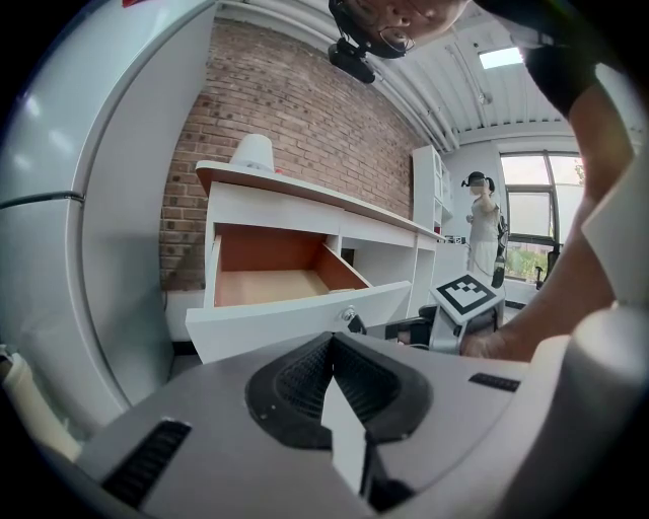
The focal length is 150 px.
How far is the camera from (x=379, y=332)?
0.166 metres

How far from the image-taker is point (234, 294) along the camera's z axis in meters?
0.294

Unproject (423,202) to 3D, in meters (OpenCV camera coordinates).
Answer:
(1.070, -0.594, 1.449)

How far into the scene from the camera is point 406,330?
150 mm

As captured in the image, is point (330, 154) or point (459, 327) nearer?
point (459, 327)

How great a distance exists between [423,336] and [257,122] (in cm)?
112.6

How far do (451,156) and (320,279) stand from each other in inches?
127.21

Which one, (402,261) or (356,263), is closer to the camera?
(402,261)

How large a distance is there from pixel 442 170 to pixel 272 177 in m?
2.389

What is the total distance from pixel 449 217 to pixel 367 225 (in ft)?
7.665

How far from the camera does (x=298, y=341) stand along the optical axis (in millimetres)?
90

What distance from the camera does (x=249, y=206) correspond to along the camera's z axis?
0.279 meters

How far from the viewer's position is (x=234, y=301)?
279 millimetres

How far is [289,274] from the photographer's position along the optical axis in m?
0.419

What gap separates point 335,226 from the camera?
40.2 cm

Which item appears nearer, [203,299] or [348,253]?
[203,299]

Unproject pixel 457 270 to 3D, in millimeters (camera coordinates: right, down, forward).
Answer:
(1234, 125, 1159)
